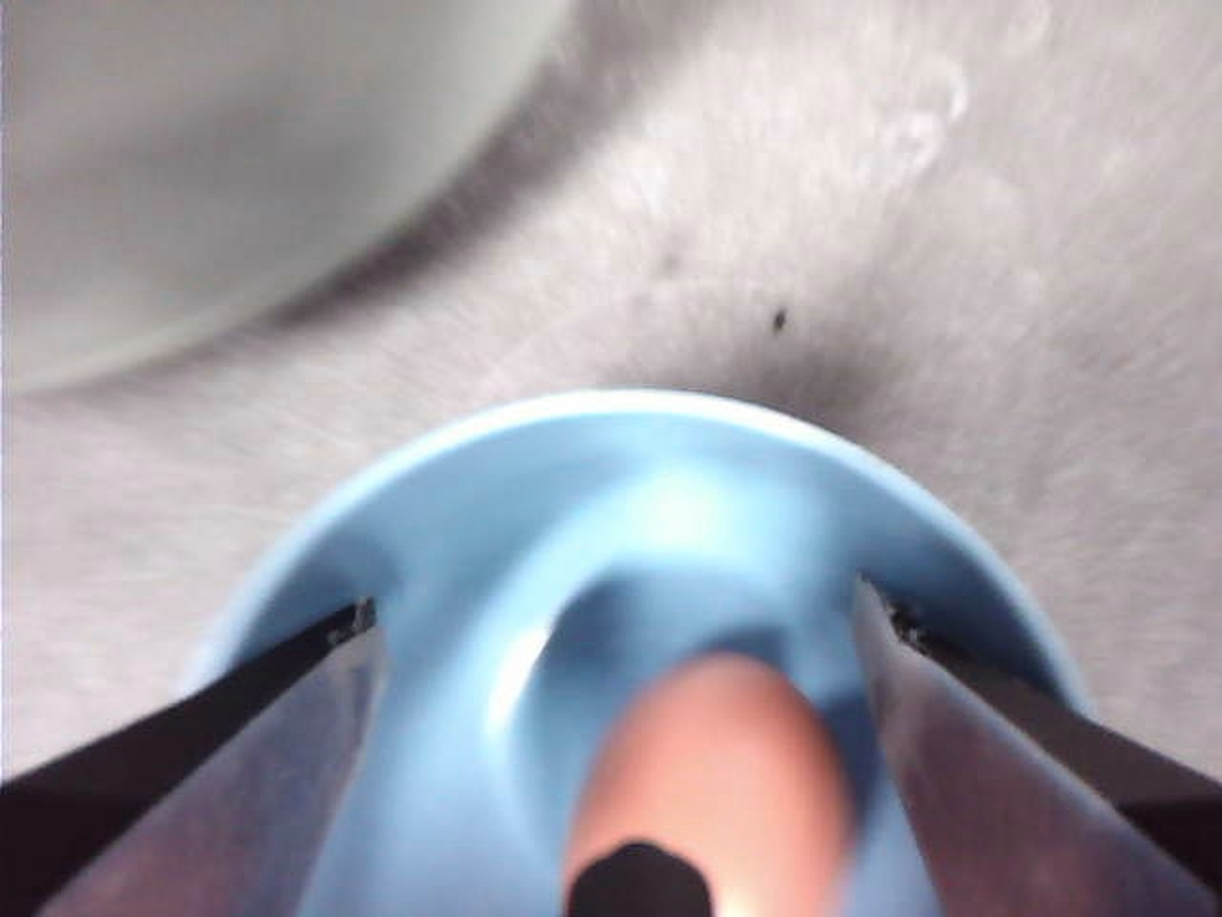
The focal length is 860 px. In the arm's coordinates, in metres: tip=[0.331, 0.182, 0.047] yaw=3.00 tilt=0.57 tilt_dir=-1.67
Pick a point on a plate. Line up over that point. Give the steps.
Plate: pixel (440, 574)
Going straight down, the gripper lands at: (627, 623)
Error right in the image ≈ -0.030 m
Error up in the image ≈ 0.007 m
Image right, in the arm's axes = (cos(yaw), sin(yaw)) = (cos(3.00), sin(3.00)) = (-0.990, 0.141)
Image up, in the arm's axes = (-sin(yaw), cos(yaw)) = (-0.141, -0.990)
Move = error right · image right + error up · image up = -0.030 · (-0.990, 0.141) + 0.007 · (-0.141, -0.990) = (0.029, -0.011) m
Target = tip + move = (0.331, 0.182) + (0.029, -0.011) = (0.360, 0.171) m
Distance to move = √(0.029² + (-0.011)²) = 0.031 m
Lined up before moving (within 0.02 m)? 0.031 ≥ 0.02, so no
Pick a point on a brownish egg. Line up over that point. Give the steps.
Brownish egg: pixel (718, 786)
Going straight down, the gripper lands at: (627, 623)
Error right in the image ≈ 0.012 m
Error up in the image ≈ -0.021 m
Image right, in the arm's axes = (cos(yaw), sin(yaw)) = (cos(3.00), sin(3.00)) = (-0.990, 0.141)
Image up, in the arm's axes = (-sin(yaw), cos(yaw)) = (-0.141, -0.990)
Move = error right · image right + error up · image up = 0.012 · (-0.990, 0.141) + (-0.021) · (-0.141, -0.990) = (-0.009, 0.022) m
Target = tip + move = (0.331, 0.182) + (-0.009, 0.022) = (0.322, 0.204) m
Distance to move = √((-0.009)² + 0.022²) = 0.024 m
Lined up before moving (within 0.02 m)? 0.024 ≥ 0.02, so no
